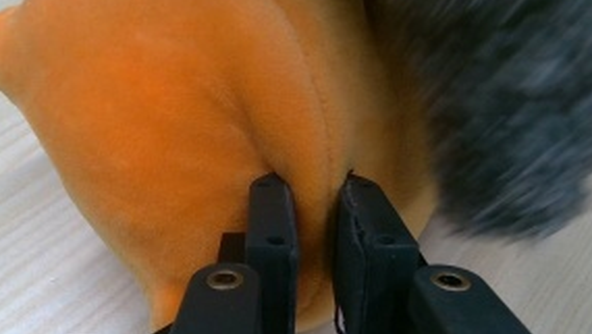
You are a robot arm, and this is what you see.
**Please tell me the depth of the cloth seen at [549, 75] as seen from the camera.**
About 10.1 centimeters from the camera.

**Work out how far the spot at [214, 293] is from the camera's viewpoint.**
Close to 6.6 centimeters.

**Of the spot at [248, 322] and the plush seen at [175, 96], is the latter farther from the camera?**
Yes.

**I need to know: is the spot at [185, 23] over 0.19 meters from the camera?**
No.

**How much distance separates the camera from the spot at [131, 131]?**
The camera is 9.9 centimeters from the spot at [131, 131].

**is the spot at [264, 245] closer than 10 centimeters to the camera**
Yes.

